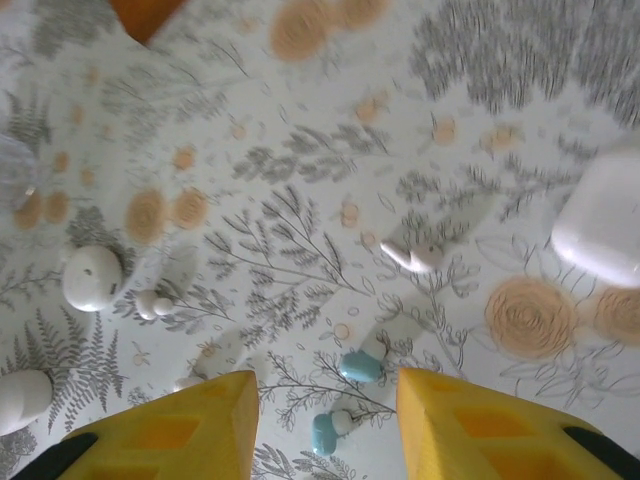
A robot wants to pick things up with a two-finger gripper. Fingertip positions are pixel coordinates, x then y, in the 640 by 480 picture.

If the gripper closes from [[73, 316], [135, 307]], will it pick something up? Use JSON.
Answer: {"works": false, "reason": "slips"}

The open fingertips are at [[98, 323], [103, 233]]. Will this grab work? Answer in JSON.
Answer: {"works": true}

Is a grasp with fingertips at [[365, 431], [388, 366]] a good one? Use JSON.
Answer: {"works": false, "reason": "slips"}

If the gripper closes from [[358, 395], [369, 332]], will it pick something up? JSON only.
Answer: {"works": true}

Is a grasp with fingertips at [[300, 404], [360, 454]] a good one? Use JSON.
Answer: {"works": true}

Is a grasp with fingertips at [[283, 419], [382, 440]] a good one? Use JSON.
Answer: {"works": true}

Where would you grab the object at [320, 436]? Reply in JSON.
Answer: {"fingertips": [[300, 436], [362, 428]]}

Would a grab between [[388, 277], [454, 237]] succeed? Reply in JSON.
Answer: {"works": false, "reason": "slips"}

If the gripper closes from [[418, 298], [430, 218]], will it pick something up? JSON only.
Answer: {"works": true}

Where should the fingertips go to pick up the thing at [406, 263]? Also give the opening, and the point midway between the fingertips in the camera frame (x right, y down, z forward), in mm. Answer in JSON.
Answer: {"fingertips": [[415, 286], [425, 229]], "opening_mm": 31, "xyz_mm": [52, 10, 208]}

